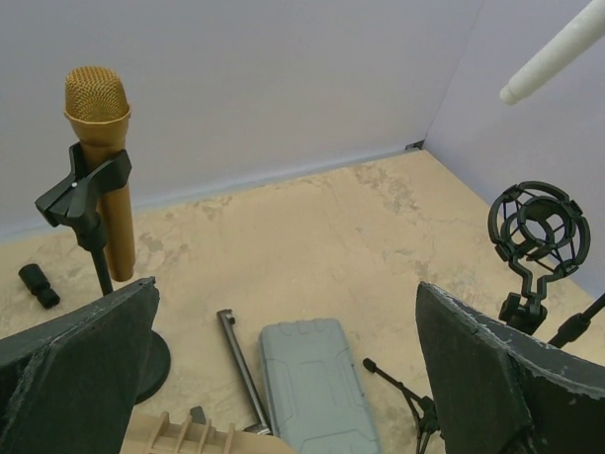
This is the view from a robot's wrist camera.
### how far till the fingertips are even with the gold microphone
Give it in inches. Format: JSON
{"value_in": 7.9}

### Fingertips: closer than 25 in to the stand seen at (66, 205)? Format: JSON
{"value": true}

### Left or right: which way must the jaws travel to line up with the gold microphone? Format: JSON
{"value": "left"}

